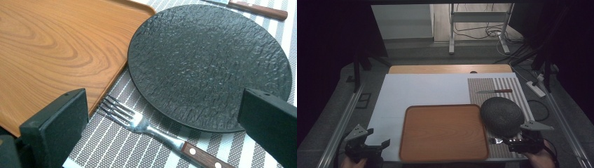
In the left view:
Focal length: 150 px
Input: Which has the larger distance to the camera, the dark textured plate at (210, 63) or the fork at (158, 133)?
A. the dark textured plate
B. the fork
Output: A. the dark textured plate
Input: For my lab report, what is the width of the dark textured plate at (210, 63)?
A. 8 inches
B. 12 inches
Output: A. 8 inches
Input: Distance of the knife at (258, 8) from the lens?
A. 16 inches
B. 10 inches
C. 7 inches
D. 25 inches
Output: B. 10 inches
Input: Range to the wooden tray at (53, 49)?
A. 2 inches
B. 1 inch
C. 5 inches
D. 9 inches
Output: D. 9 inches
